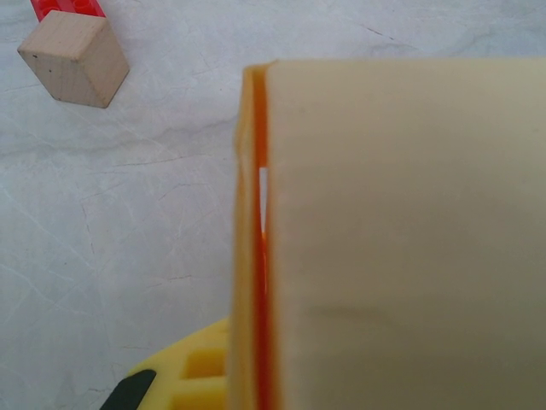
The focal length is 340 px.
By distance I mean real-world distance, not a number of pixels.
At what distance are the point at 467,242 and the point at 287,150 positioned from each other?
8.6cm

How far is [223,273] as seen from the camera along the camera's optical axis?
0.420 feet

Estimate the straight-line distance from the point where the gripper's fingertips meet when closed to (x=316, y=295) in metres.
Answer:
0.032

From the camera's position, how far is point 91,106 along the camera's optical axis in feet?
0.554

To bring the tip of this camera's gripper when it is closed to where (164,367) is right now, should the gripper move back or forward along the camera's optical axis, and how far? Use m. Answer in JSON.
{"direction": "back", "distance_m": 0.030}

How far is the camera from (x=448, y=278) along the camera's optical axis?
0.126m

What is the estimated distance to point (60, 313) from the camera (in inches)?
4.78

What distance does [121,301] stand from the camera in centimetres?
12.3

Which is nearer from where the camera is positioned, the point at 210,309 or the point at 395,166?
the point at 210,309

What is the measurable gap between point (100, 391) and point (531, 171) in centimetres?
20.0

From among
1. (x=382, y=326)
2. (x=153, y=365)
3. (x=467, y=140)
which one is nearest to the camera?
(x=153, y=365)

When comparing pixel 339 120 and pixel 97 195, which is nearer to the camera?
pixel 97 195

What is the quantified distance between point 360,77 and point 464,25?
7.3 cm

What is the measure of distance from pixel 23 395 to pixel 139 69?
6.11 inches

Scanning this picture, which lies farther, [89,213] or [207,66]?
[207,66]

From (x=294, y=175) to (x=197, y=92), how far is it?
2.76 inches

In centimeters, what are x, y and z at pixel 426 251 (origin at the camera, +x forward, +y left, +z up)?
(13.1, -6.2, -1.8)

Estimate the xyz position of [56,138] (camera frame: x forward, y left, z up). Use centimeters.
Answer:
(16.0, 10.2, 3.2)

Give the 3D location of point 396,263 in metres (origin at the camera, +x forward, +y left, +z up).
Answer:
(0.128, -0.049, -0.022)

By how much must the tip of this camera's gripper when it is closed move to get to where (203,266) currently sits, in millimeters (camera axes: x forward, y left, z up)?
(37, 26, 12)

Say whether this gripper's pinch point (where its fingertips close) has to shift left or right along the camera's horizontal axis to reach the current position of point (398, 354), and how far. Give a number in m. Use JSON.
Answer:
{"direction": "right", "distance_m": 0.042}

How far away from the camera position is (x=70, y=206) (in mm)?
142

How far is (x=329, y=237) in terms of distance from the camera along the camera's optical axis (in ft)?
0.438

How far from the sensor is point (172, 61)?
185 mm

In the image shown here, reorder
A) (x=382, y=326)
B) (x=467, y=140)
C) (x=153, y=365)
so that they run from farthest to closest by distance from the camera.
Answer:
(x=467, y=140)
(x=382, y=326)
(x=153, y=365)

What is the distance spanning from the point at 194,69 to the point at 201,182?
7.3 centimetres

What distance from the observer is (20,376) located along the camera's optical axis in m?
0.112
